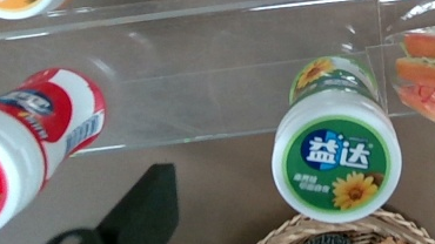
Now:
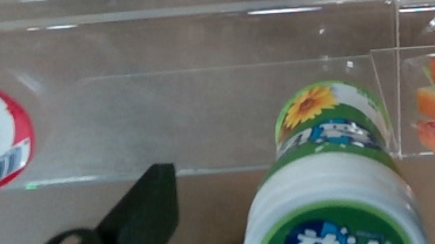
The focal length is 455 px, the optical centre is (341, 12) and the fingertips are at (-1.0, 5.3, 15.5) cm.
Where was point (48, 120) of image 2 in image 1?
[116, 96]
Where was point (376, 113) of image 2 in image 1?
[365, 77]
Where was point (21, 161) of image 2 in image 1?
[99, 125]
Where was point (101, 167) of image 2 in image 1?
[156, 132]
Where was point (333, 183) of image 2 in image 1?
[331, 105]
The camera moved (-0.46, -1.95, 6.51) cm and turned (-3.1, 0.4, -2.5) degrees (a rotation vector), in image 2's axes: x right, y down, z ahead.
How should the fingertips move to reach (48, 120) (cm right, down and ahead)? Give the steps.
Match in image 1: (116, 96)
Lens distortion: small
Corrected for the turn = (116, 96) rotated by (3.1, -0.4, 2.5) degrees = (111, 61)
Parallax in x = 111 - 48 = 63 px
Pixels from centre = 111 - 341 = -230 px
Depth = (focal length * move right - pixels from centre * move ahead) / parallax = (455 * (-0.46) - (-230) * 6.51) / 63 = (-209.3 - (-1497.3)) / 63 = 1288 / 63 = 20.4 cm
Right of the camera ≈ -13.3 cm
Down from the camera ≈ 4.9 cm
From the fingertips = (right, down, depth) - fingertips = (-13.3, 4.9, 20.4) - (-1.0, 5.3, 15.5) = (-12.3, -0.4, 4.9) cm
Between the fingers? no
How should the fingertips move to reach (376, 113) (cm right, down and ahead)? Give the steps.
Match in image 1: (365, 77)
Lens distortion: small
Corrected for the turn = (365, 77) rotated by (3.1, -0.4, 2.5) degrees = (359, 53)
Parallax in y = 53 - 113 = -60 px
Pixels from centre = 53 - 12 = 41 px
Depth = (focal length * move down - pixels from centre * move ahead) / parallax = (455 * (-1.95) - 41 * 6.51) / (-60) = (-887.25 - 266.91) / (-60) = -1154.16 / (-60) = 19.2 cm
Right of the camera = (x - centre x) * depth / focal length = (376 - 341) * 19.2 / 455 = 1.5 cm
Down from the camera = (y - centre y) * depth / focal length = (113 - 12) * 19.2 / 455 = 4.3 cm
From the fingertips = (right, down, depth) - fingertips = (1.5, 4.3, 19.2) - (-1.0, 5.3, 15.5) = (2.5, -1.0, 3.7) cm
Between the fingers? no
